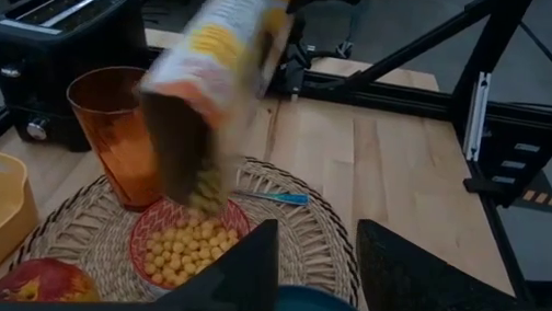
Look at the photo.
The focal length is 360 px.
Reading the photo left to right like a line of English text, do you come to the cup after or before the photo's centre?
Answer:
Before.
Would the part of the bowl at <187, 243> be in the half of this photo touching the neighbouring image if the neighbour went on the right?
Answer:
No.
